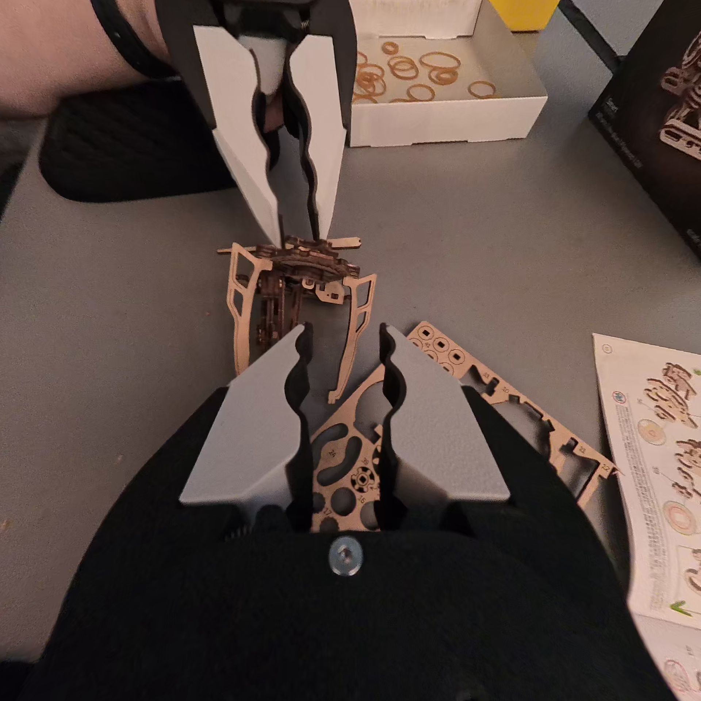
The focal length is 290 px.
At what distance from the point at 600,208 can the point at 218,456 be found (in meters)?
0.33

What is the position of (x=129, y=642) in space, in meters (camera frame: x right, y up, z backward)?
(-0.031, -0.041, -0.041)

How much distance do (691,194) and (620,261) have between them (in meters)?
0.07

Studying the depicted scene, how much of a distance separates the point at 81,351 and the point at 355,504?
0.627 feet

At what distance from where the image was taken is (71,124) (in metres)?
0.24

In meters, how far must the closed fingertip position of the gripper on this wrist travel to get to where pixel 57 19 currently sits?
0.31

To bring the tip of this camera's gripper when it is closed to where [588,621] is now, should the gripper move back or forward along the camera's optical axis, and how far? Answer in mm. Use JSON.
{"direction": "back", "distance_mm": 107}

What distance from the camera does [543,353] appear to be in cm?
19.3

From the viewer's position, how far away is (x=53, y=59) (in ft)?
0.74

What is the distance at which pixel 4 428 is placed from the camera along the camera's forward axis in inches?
6.50

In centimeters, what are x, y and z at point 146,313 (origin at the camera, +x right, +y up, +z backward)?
(-13.6, 2.5, -19.6)

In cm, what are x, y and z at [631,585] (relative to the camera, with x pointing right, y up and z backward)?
(13.5, -11.3, -14.2)

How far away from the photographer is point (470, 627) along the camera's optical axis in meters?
0.04

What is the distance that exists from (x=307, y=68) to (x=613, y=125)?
0.29 meters

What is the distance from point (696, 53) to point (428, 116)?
18.4 centimetres

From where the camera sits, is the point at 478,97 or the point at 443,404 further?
the point at 478,97

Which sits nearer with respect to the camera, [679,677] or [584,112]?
[679,677]

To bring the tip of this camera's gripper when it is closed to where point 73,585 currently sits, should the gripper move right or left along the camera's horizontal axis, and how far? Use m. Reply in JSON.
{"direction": "left", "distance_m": 0.046}

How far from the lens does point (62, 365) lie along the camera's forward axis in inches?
7.08

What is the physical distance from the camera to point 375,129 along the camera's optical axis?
0.25m

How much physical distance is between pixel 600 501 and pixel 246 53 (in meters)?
0.29

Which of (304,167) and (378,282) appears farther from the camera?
(378,282)

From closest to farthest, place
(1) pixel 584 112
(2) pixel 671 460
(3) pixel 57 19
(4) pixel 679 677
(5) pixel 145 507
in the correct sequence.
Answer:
(5) pixel 145 507, (4) pixel 679 677, (2) pixel 671 460, (3) pixel 57 19, (1) pixel 584 112

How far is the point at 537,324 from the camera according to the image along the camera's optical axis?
20.2cm

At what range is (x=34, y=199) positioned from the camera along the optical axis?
23.0 centimetres

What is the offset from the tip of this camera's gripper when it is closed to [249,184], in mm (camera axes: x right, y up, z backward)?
(-52, 75, -4)

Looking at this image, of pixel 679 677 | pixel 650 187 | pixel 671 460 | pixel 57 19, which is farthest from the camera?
pixel 650 187
